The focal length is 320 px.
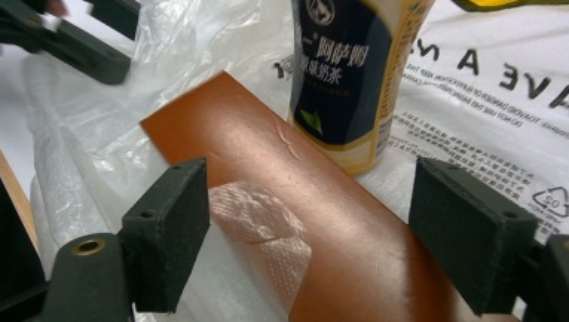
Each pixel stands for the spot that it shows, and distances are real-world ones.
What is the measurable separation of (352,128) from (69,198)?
15.8cm

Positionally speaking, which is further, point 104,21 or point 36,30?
point 104,21

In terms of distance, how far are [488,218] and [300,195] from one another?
7.1 centimetres

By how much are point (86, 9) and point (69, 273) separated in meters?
0.327

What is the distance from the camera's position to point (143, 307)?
2.85 inches

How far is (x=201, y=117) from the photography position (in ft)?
0.493

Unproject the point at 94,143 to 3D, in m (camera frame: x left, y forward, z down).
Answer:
(0.117, 0.197, -0.011)

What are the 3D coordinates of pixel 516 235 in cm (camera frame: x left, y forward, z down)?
(-4.7, 6.5, 1.5)

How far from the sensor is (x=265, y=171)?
13.5cm

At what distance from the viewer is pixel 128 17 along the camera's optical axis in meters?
0.202

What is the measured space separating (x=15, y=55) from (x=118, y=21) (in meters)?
0.132

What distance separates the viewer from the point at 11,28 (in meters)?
0.155

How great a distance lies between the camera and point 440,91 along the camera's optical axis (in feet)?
0.684

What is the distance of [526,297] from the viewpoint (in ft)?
0.217

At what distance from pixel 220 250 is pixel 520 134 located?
176mm

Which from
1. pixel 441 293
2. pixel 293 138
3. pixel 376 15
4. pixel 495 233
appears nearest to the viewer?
pixel 495 233

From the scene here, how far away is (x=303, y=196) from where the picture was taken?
129 millimetres

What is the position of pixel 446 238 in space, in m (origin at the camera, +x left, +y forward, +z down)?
(-0.041, 0.083, 0.020)

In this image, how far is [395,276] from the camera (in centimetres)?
10.4

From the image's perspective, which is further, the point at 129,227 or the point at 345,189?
the point at 345,189

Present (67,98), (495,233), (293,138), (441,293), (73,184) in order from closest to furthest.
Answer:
(495,233)
(441,293)
(293,138)
(73,184)
(67,98)

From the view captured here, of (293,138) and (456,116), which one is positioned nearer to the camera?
(293,138)

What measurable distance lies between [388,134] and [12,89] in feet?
0.892
